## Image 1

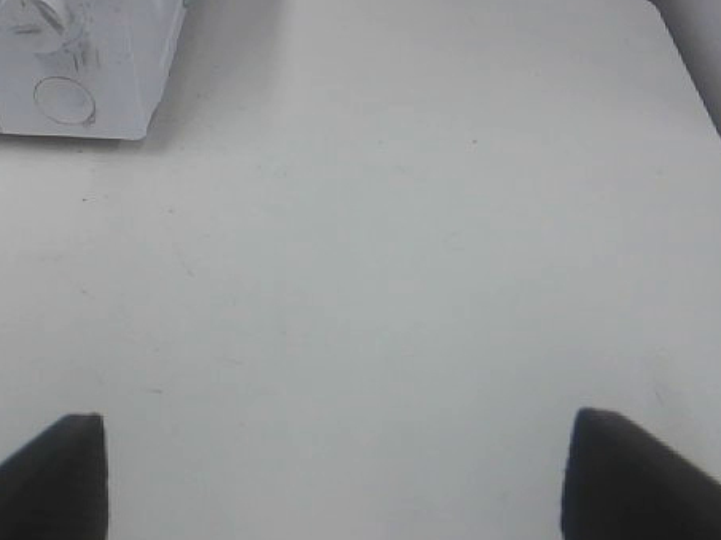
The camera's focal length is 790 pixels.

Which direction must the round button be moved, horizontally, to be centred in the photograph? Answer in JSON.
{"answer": "right"}

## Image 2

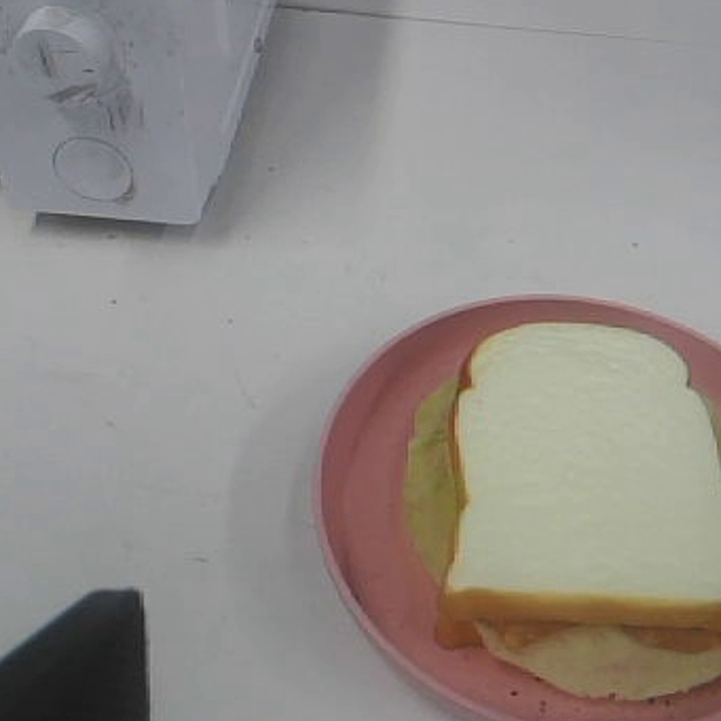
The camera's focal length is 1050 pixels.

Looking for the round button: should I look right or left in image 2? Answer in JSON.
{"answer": "left"}

